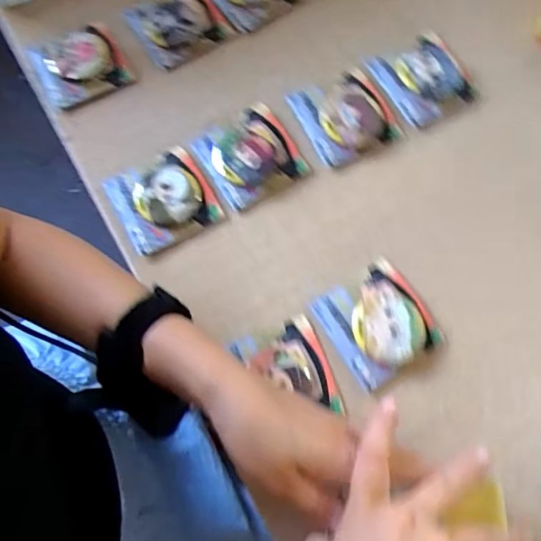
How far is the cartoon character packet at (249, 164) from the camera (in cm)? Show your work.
Opposite edges: (210, 180), (289, 134)
Real size ≈ 8.4 cm
Size in the image = √((289 - 210)² + (180 - 134)²) = 91 px
Focal length ≈ 530 px
Depth = focal length · real size / size in the image = 530 · 8.4 / 91 = 48.9 cm
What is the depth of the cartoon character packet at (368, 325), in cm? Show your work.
Opposite edges: (331, 290), (391, 380)
Real size ≈ 8.9 cm
Size in the image = √((391 - 331)² + (380 - 290)²) = 108 px
Depth = focal length · real size / size in the image = 530 · 8.9 / 108 = 43.7 cm
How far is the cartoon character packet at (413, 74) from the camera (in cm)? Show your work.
Opposite edges: (378, 56), (418, 128)
Real size ≈ 7.9 cm
Size in the image = √((418 - 378)² + (128 - 56)²) = 82 px
Depth = focal length · real size / size in the image = 530 · 7.9 / 82 = 51.1 cm
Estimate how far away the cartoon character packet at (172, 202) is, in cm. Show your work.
Opposite edges: (121, 222), (207, 179)
Real size ≈ 8.7 cm
Size in the image = √((207 - 121)² + (222 - 179)²) = 96 px
Depth = focal length · real size / size in the image = 530 · 8.7 / 96 = 48.0 cm
